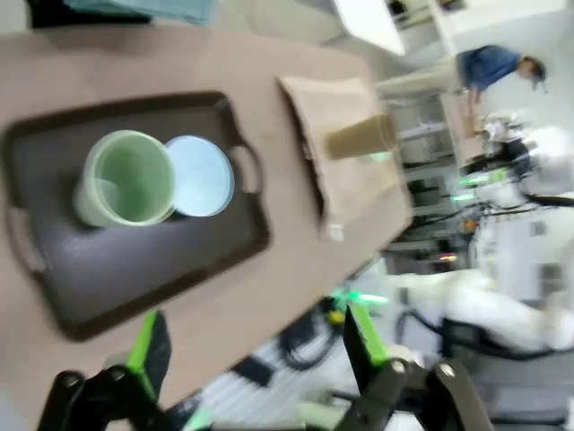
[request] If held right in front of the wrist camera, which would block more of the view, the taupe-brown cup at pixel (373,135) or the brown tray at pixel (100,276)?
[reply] the brown tray
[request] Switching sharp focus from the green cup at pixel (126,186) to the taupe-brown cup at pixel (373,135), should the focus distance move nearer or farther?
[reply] farther
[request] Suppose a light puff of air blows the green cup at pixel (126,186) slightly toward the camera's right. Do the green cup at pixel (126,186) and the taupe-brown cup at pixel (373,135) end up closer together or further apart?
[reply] closer together
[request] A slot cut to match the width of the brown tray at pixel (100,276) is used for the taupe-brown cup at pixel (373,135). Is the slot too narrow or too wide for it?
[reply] too wide
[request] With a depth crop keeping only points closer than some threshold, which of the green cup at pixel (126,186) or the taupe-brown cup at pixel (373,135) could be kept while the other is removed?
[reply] the green cup
